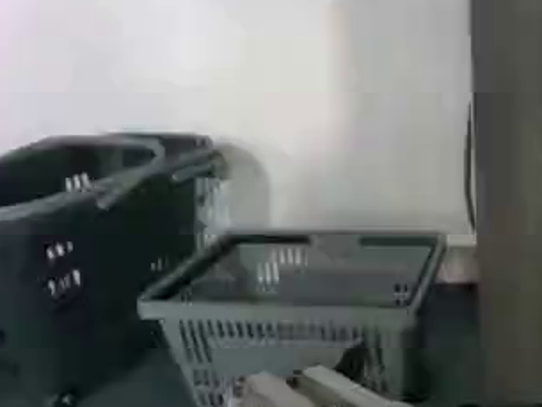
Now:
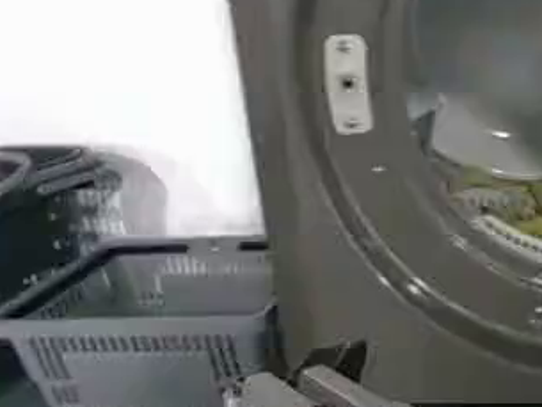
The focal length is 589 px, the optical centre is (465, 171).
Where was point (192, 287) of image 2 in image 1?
[310, 277]
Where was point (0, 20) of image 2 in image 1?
[126, 10]
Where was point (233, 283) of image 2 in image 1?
[351, 275]
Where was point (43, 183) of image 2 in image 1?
[177, 170]
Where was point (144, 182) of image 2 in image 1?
[252, 172]
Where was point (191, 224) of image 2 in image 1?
[291, 215]
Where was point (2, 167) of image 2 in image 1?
[127, 154]
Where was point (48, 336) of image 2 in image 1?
[196, 319]
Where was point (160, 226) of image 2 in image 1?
[265, 216]
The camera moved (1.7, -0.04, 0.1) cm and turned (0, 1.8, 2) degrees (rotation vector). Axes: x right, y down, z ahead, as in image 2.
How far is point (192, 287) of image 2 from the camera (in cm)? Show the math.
Match in image 1: (310, 277)
Lens distortion: small
Without the rotation = (310, 277) rotated by (0, -1.8, -2) degrees = (294, 284)
Shift in x = 294 - 192 = 102 px
Pixels from centre = 294 - 465 = -171 px
Depth = (focal length × move right - pixels from centre × move ahead) / shift = (589 × 1.7 - (-171) × 0.1) / 102 = (1001.3 - (-17.1)) / 102 = 1018.4 / 102 = 10.0 cm
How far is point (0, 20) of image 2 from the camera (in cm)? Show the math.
Match in image 1: (126, 10)
Lens distortion: too large to triangulate
Estimated depth ≈ 10.7 cm
